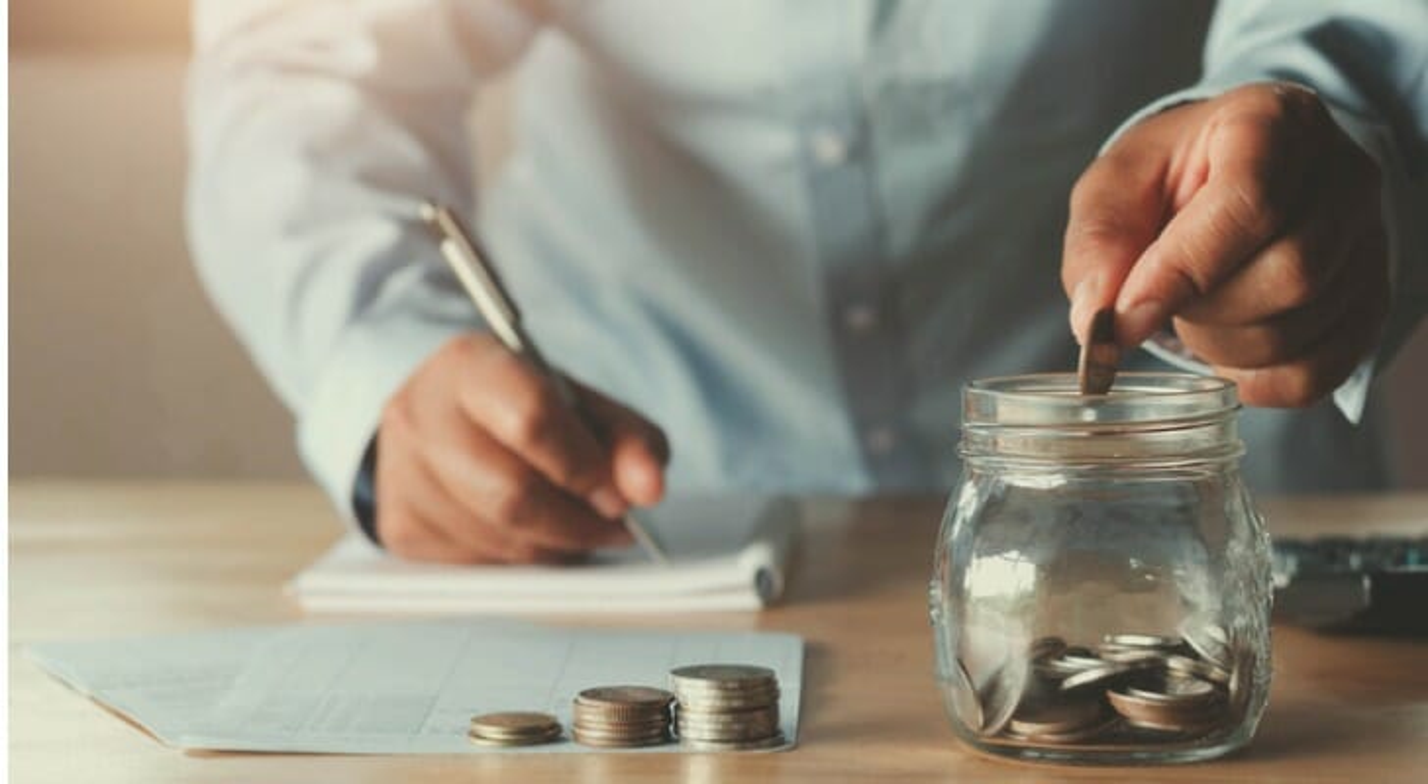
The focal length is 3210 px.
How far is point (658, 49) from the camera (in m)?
1.564
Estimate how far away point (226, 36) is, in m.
1.494
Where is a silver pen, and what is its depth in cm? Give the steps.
Pixel: (512, 328)
Opposite edges: (430, 202), (665, 559)
Size in the image = √((665 - 430)² + (559 - 202)²) = 427 px
True size ≈ 15.5 cm
Depth = focal length · true size / size in the image = 3210 · 15.5 / 427 = 116.5 cm
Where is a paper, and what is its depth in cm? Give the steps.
Pixel: (391, 679)
Opposite edges: (38, 661), (797, 667)
Size in the image = √((797 - 38)² + (667 - 661)²) = 759 px
True size ≈ 22.9 cm
Depth = focal length · true size / size in the image = 3210 · 22.9 / 759 = 96.8 cm
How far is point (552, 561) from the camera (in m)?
1.167
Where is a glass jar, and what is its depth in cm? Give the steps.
Pixel: (1101, 573)
Opposite edges: (1073, 377), (1109, 761)
Size in the image = √((1109 - 1073)² + (761 - 377)²) = 386 px
True size ≈ 10.4 cm
Depth = focal length · true size / size in the image = 3210 · 10.4 / 386 = 86.5 cm
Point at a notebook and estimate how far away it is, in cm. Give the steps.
Pixel: (603, 583)
Opposite edges: (293, 594), (791, 547)
Size in the image = √((791 - 293)² + (594 - 547)²) = 500 px
True size ≈ 17.4 cm
Depth = focal length · true size / size in the image = 3210 · 17.4 / 500 = 111.7 cm
